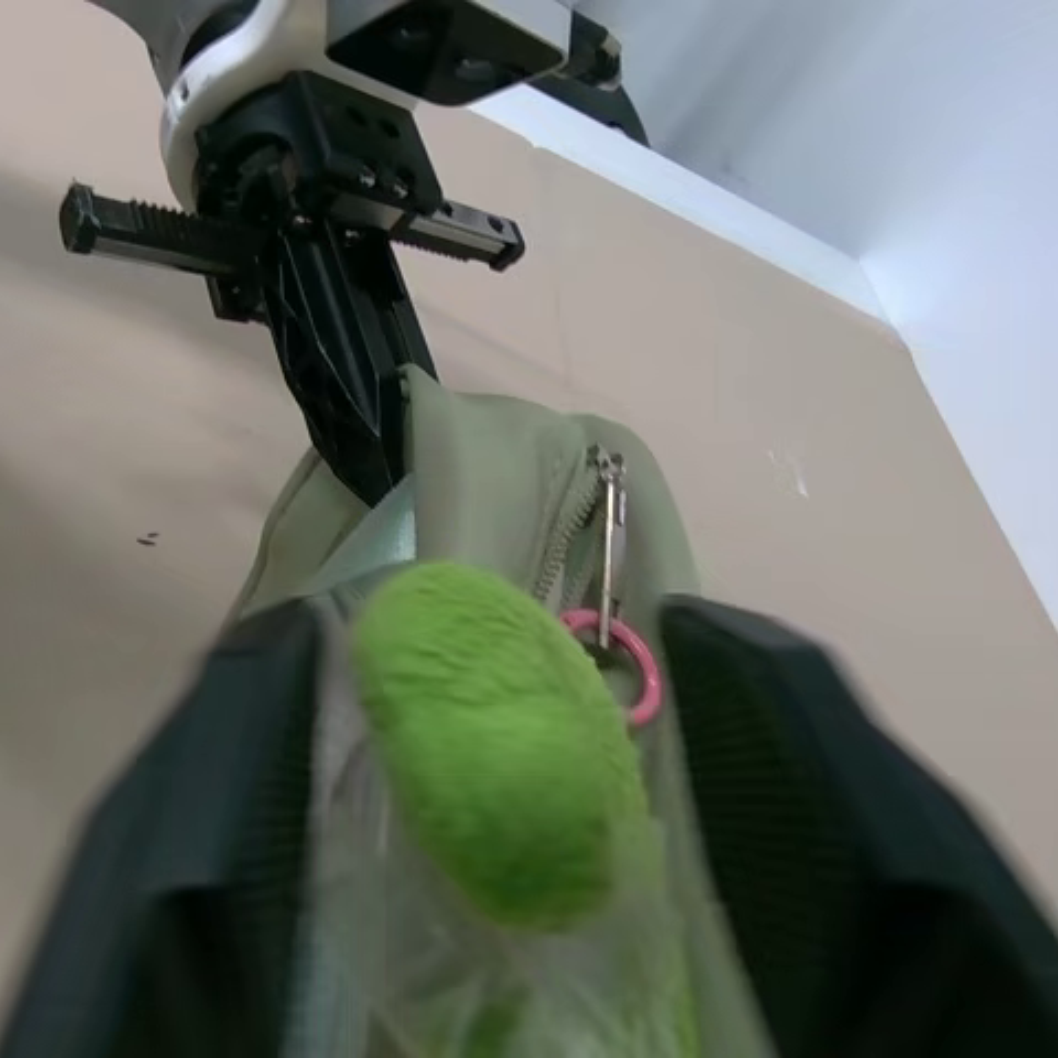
Query: Before I go further, how long is the plush? Roughly is fine. Write numbers in words.
Result: Forty millimetres.
Query: Tell me the distance between the camera and the plush. Roughly is fine. Write numbers in words.
Result: Eighty-two millimetres.
